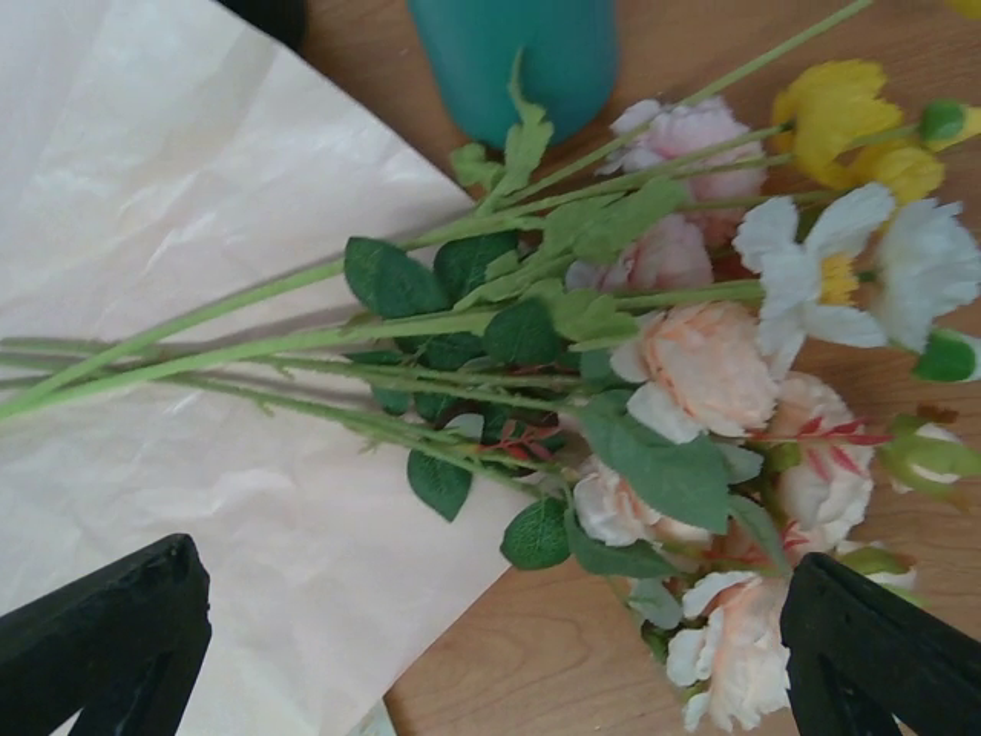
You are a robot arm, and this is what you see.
Position of the yellow blossom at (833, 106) w.r.t. the fingertips, camera axes x right, y down, z forward, in m.
0.133, -0.134, 0.137
hey, could you tell me where the green leaf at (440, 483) is compared to the gripper's fingertips? i'd like x, y, z in m, with the camera's axes being x right, y down, z forward.
-0.025, 0.025, 0.197
